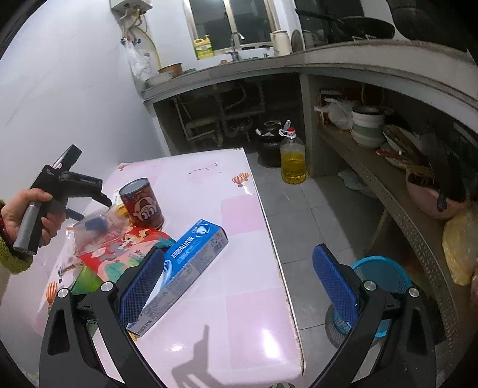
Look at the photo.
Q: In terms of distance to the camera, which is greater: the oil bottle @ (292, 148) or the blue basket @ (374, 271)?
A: Out of the oil bottle @ (292, 148) and the blue basket @ (374, 271), the one further from the camera is the oil bottle.
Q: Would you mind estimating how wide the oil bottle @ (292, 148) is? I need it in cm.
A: The real-world width of the oil bottle @ (292, 148) is close to 14.4 centimeters.
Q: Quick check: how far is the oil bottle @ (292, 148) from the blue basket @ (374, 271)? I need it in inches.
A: The real-world distance between the oil bottle @ (292, 148) and the blue basket @ (374, 271) is approximately 30.8 inches.
